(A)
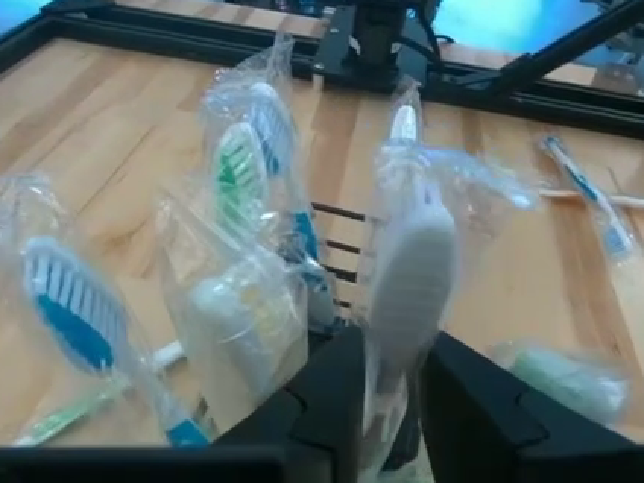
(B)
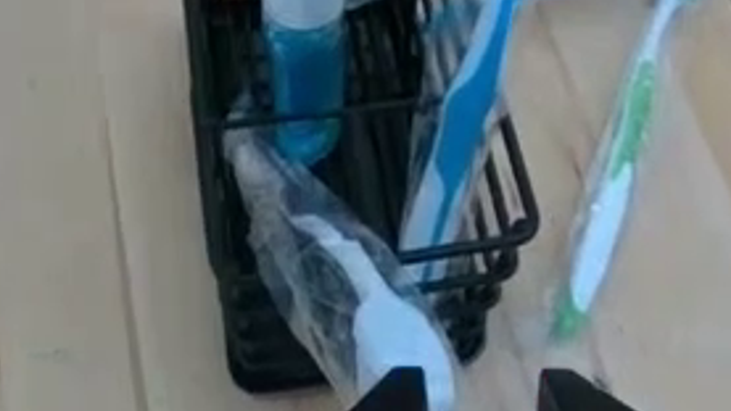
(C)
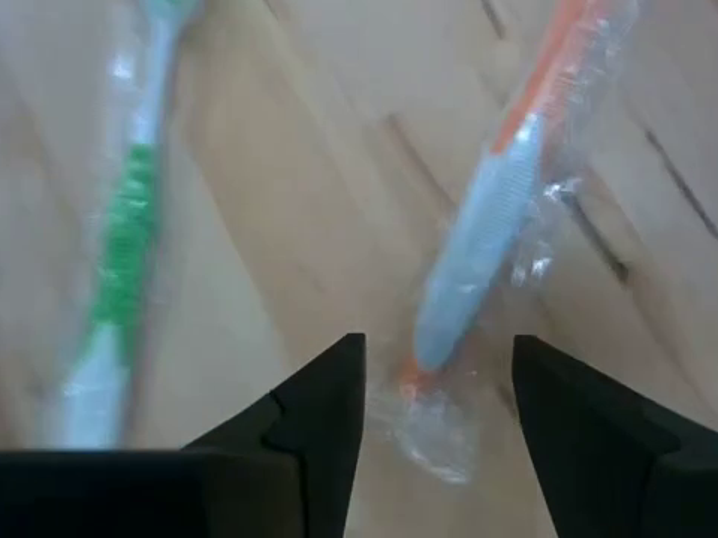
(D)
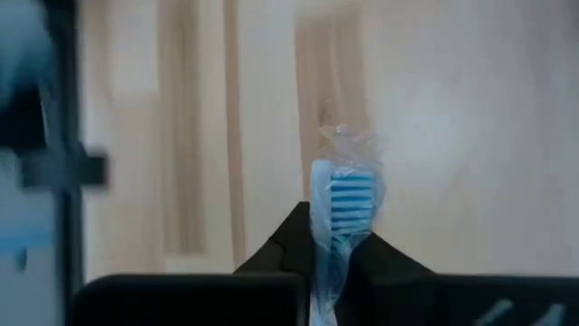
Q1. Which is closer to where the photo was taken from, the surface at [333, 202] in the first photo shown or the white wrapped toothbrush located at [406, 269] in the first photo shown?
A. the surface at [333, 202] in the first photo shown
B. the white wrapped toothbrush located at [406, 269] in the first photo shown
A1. B.

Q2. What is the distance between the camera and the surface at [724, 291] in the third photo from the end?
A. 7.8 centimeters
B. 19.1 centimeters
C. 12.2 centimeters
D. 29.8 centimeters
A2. D.

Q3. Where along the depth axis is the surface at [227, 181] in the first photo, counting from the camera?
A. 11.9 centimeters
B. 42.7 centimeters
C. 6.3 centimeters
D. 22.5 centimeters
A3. A.

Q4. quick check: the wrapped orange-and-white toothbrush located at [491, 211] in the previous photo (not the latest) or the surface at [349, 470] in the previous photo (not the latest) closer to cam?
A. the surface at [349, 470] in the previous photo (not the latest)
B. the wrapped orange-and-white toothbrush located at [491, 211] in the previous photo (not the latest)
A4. A.

